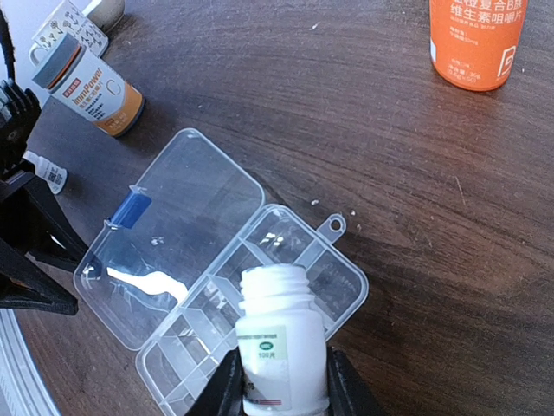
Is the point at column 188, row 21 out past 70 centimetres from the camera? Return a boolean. false
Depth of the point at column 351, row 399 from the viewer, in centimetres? Looks like 6.2 centimetres.
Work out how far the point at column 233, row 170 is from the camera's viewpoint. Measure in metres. It's 0.182 metres away.
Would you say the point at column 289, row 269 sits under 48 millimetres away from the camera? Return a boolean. false
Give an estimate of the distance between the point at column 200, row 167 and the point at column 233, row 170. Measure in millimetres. About 28 millimetres, straight-line.
